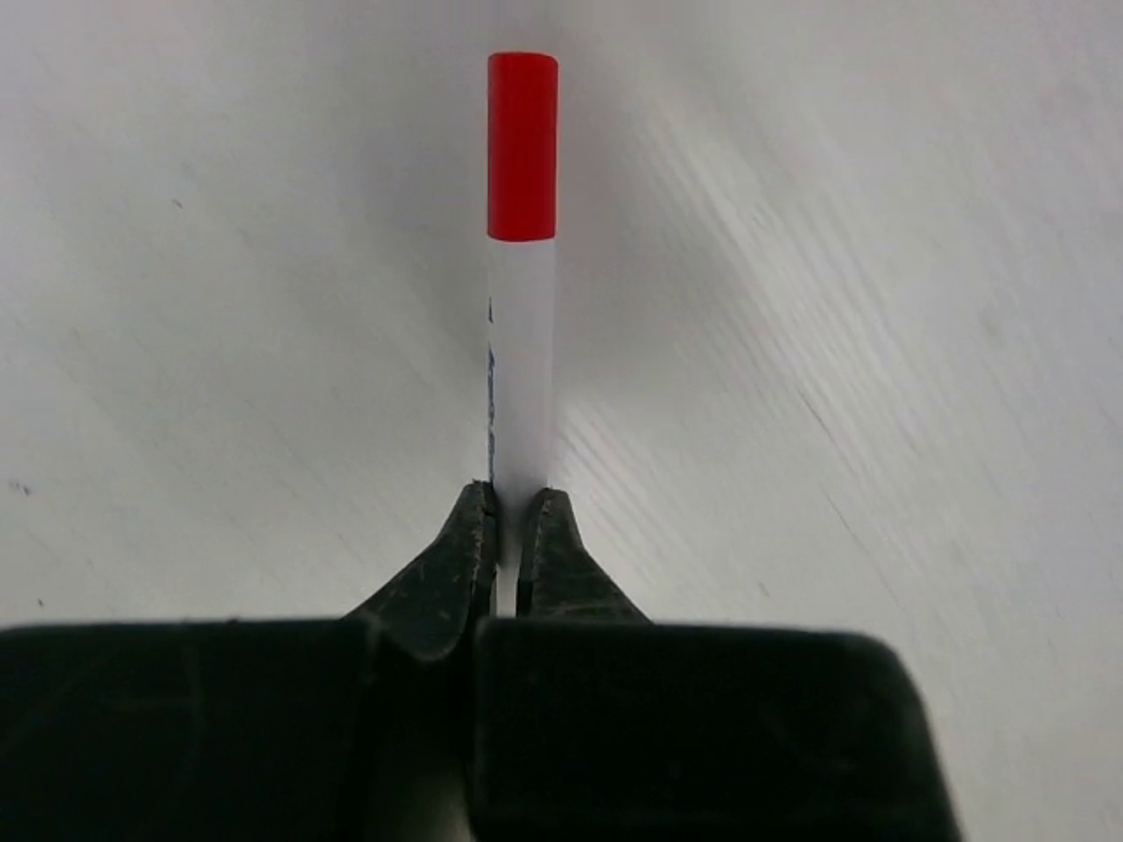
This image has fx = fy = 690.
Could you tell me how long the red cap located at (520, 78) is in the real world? 29 mm
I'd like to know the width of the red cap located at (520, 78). 11 mm
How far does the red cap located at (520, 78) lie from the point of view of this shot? 109 mm
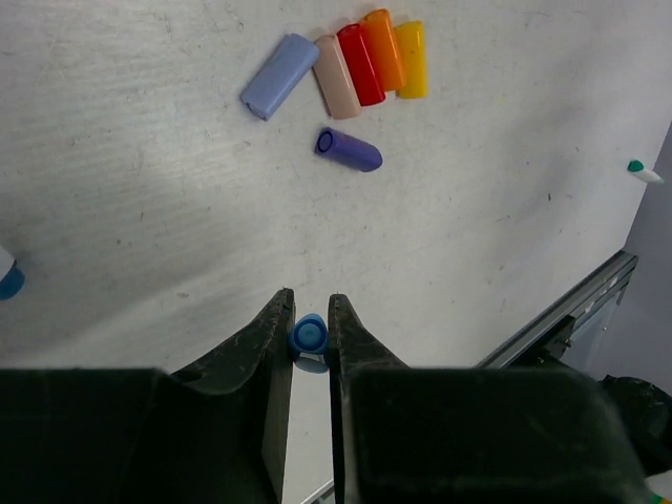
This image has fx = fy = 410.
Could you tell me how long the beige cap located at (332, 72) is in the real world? 31 mm
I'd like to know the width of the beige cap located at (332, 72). 12 mm
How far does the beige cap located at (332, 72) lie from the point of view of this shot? 157 mm
